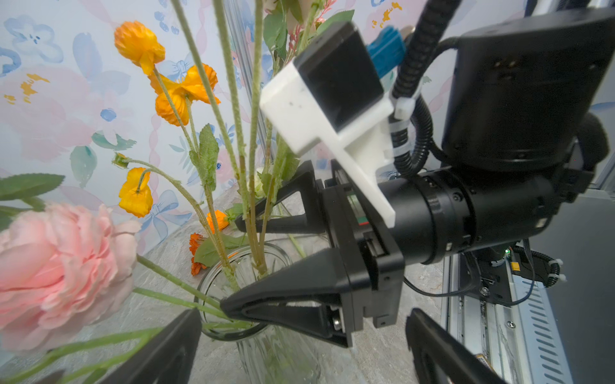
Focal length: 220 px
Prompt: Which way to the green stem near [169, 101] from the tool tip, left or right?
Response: Easy: left.

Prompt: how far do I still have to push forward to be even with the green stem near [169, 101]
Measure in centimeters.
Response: 17.0 cm in the pointing direction.

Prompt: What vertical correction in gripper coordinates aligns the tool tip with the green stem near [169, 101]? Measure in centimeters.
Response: Shift 6.9 cm up.

